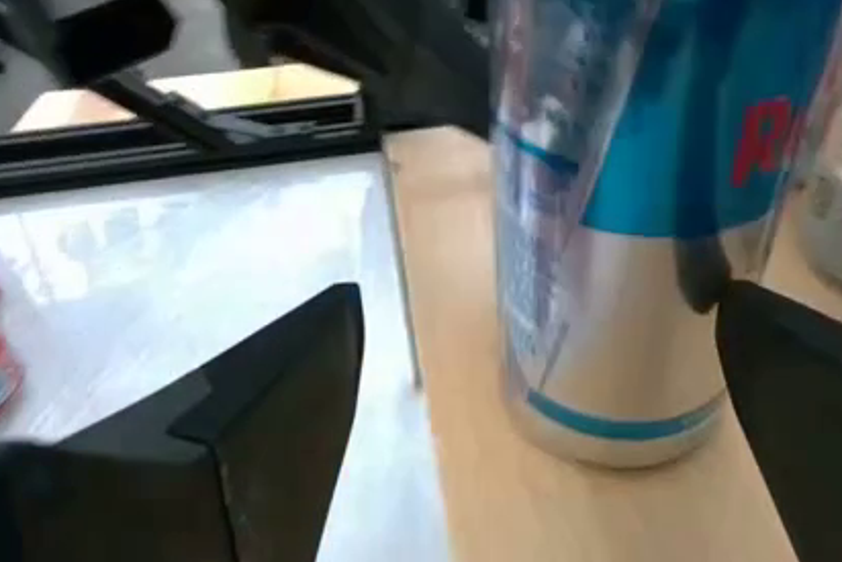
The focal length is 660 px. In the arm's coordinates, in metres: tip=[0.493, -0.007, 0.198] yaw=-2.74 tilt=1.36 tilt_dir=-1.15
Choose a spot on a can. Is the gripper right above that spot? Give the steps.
Can: at (614, 174)
Spot straight below the gripper: (541, 500)
Error right in the image ≈ 0.011 m
Error up in the image ≈ 0.001 m
Image right, in the arm's axes = (cos(yaw), sin(yaw)) = (cos(-2.74), sin(-2.74)) = (-0.920, -0.391)
Image up, in the arm's axes = (-sin(yaw), cos(yaw)) = (0.391, -0.920)
Move = error right × image right + error up × image up = 0.011 × (-0.920, -0.391) + 0.001 × (0.391, -0.920) = (-0.010, -0.005) m
Target = tip + move = (0.493, -0.007) + (-0.010, -0.005) = (0.483, -0.012) m
Distance to move = √((-0.010)² + (-0.005)²) = 0.011 m
Lined up (within 0.02 m)? 0.011 < 0.02, so yes
